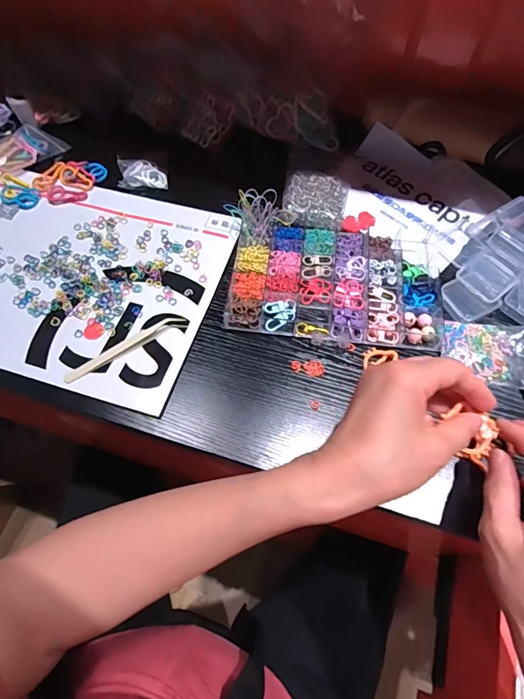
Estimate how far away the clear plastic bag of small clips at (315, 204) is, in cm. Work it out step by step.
Edges: (283, 193), (344, 207)
Real size across the view: about 7.2 cm
Size in the image = sqrt((344 - 283)^2 + (207 - 193)^2) = 63 px
Focal length: about 410 px
Distance from the camera = focal length * real size / size in the image = 410 * 7.2 / 63 = 46.9 cm
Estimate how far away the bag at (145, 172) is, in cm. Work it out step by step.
Edges: (118, 183), (168, 182)
Real size across the view: about 6.0 cm
Size in the image = sqrt((168 - 118)^2 + (183 - 182)^2) = 50 px
Distance from the camera = focal length * real size / size in the image = 410 * 6.0 / 50 = 49.2 cm
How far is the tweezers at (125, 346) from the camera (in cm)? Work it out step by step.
Edges: (63, 381), (184, 319)
Real size across the view: about 12.9 cm
Size in the image = sqrt((184 - 63)^2 + (381 - 319)^2) = 136 px
Distance from the camera = focal length * real size / size in the image = 410 * 12.9 / 136 = 38.9 cm
